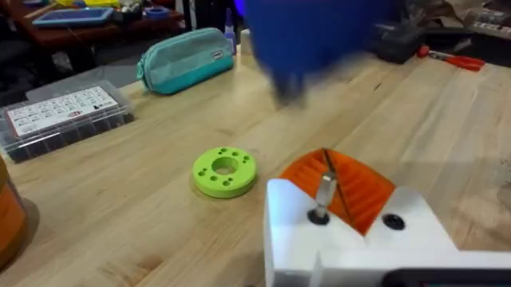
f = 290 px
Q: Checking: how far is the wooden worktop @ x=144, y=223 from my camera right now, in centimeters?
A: Roughly 35.0 centimeters.
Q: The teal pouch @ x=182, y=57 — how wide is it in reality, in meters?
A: Roughly 0.104 meters.
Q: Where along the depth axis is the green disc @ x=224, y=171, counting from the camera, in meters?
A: Close to 0.421 meters.
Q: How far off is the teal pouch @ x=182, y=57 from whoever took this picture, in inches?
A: Approximately 24.4 inches.
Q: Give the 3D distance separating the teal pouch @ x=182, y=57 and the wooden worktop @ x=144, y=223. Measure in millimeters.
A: It's about 391 millimeters.
